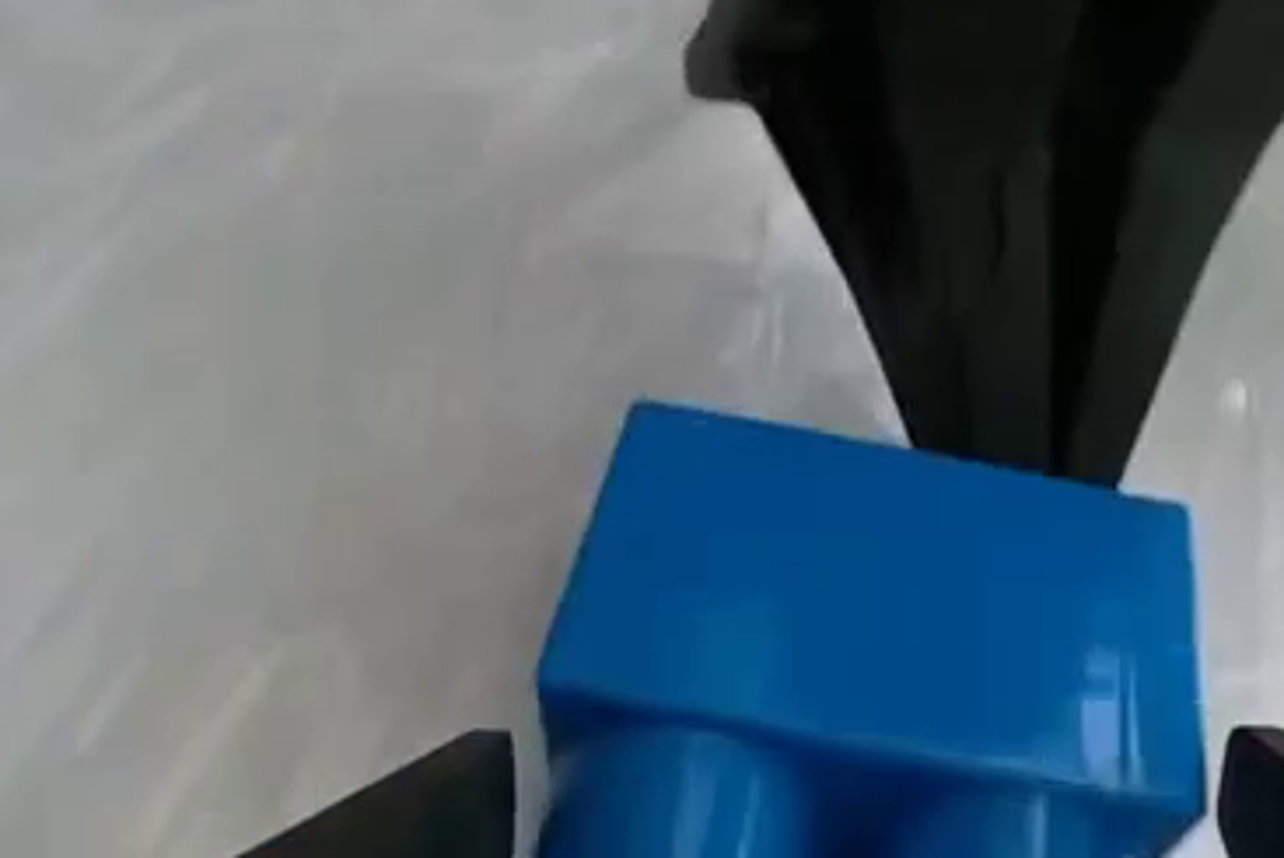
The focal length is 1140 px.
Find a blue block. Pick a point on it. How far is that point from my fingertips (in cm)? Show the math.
Where the fingertips would meet: at (867, 798), depth ≈ 10.9 cm
Blue block: at (869, 670), depth ≈ 10.2 cm
Forward = object depth - fingertip depth = 10.2 - 10.9 = -0.7 cm
Right of the fingertips ≈ -0.1 cm
Down from the fingertips ≈ -1.3 cm
Straight-line distance = √(forward² + right² + down²) = √((-0.7)² + (-0.1)² + (-1.3)²) = 1.5 cm
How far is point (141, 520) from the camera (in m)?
0.151
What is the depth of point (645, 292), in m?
0.187
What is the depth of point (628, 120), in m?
0.217
